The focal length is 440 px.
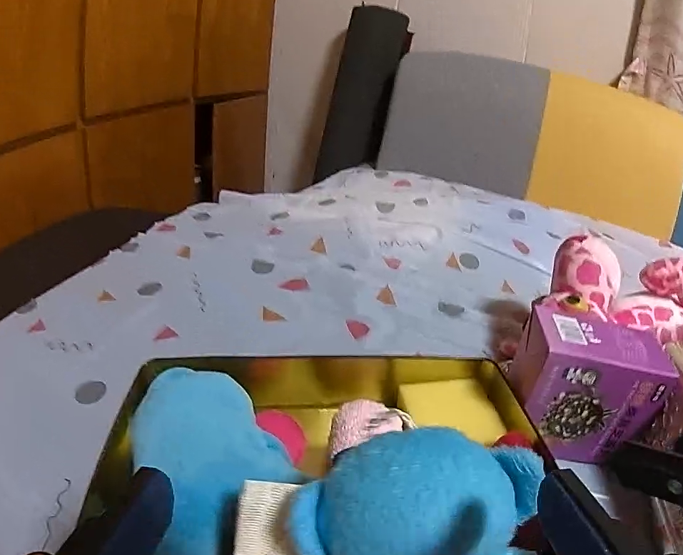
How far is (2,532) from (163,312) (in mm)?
292

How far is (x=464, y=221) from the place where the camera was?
2.364 ft

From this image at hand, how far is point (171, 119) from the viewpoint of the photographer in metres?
1.038

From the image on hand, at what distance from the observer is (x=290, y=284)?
513 mm

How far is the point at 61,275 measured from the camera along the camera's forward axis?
528 mm

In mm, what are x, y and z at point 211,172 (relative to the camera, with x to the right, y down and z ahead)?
(-380, -318, 1233)

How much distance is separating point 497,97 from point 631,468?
3.278 ft

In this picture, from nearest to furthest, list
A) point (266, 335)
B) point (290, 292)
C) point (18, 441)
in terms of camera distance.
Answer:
point (18, 441)
point (266, 335)
point (290, 292)

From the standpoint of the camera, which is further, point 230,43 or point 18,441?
point 230,43

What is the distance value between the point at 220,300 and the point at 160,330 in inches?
3.13

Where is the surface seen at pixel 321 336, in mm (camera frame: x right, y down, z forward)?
(-20, 58, 430)

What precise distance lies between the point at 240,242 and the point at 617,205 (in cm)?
82.6

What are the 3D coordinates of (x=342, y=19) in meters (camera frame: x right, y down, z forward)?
(-0.003, -0.837, 1.238)

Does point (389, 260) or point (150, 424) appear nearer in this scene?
point (150, 424)

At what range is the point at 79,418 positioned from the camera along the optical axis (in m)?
0.305

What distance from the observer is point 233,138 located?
129.0 centimetres

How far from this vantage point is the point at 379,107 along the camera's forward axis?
1.140 metres

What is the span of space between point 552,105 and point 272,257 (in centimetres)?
77.9

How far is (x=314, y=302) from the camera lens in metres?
0.482

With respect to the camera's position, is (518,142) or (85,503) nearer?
(85,503)

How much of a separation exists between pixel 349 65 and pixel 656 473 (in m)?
1.221

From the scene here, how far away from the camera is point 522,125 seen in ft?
3.064

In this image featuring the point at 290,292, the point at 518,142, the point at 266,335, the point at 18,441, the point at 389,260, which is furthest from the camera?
the point at 518,142
